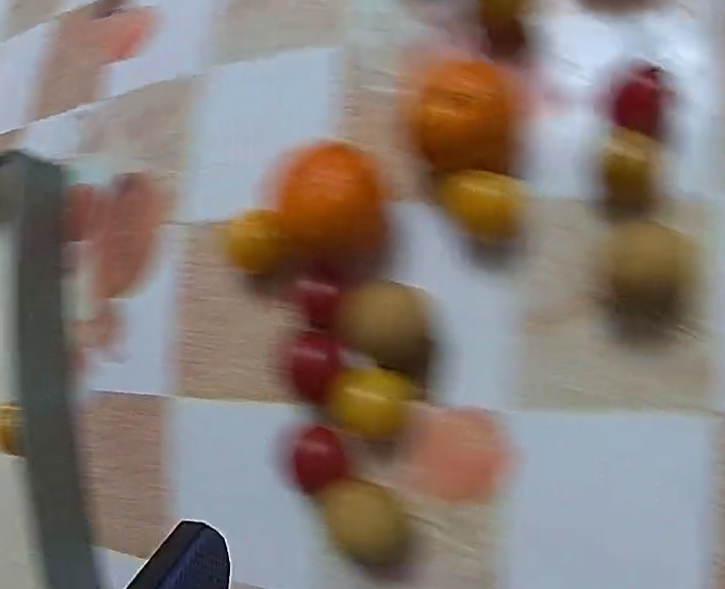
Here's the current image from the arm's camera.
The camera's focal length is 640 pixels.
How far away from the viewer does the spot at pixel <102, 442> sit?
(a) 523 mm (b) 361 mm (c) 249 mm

(c)

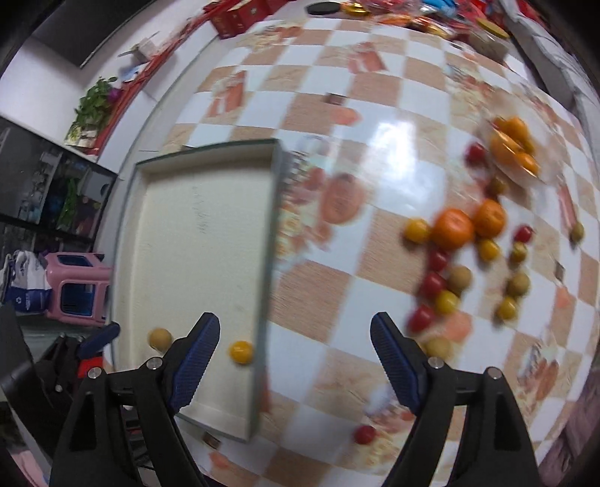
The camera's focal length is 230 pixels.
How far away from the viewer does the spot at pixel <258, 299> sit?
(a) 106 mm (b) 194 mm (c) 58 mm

(b)

